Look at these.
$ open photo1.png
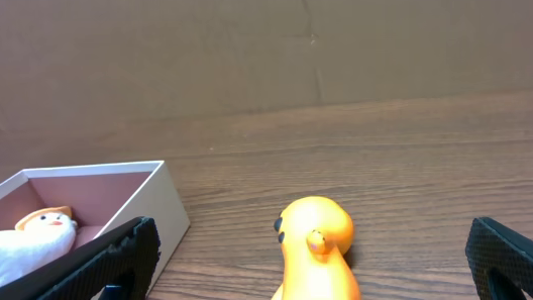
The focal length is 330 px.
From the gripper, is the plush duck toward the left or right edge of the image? left
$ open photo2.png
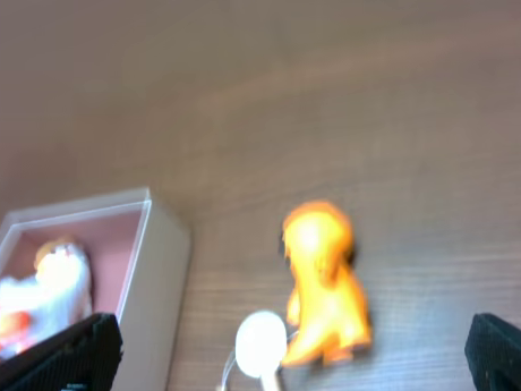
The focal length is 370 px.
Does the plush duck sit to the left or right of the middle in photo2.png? left
